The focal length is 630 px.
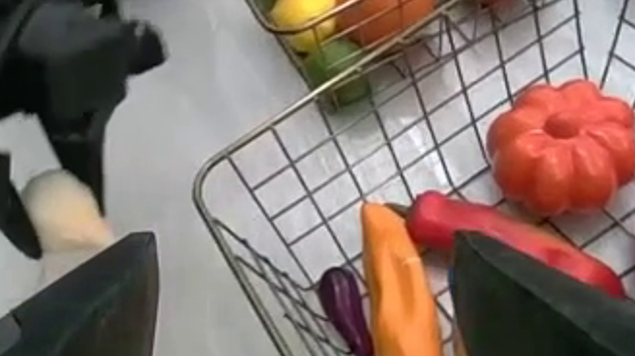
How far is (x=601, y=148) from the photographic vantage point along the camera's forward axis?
357 millimetres

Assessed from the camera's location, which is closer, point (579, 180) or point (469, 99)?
point (579, 180)

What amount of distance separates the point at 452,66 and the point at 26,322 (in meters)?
0.450

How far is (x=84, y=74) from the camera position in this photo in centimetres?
28.3

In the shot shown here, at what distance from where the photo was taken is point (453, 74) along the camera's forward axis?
1.586ft

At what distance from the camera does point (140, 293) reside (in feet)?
0.298

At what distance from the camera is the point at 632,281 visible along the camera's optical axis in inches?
14.70

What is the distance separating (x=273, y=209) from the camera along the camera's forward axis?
1.500 feet

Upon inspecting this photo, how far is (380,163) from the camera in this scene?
45.6cm

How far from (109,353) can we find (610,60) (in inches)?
17.77

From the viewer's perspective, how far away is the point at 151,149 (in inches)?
20.39

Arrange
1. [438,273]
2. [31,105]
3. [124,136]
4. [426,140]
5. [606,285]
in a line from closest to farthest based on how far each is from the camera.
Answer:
[31,105] < [606,285] < [438,273] < [426,140] < [124,136]

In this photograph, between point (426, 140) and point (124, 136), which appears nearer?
point (426, 140)

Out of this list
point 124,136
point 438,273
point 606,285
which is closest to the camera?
point 606,285

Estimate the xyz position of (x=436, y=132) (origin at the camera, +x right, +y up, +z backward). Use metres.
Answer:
(0.083, 0.033, -0.459)

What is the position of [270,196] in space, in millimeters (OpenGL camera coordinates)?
(-36, -13, -463)

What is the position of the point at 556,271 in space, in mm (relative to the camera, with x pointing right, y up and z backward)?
(33, -13, -93)

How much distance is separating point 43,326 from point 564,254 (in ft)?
1.095

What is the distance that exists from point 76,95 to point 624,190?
0.321 metres

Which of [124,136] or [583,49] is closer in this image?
[583,49]

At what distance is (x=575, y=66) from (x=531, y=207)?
0.135 m

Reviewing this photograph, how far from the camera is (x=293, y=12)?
1.619 ft

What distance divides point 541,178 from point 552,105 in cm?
4.4
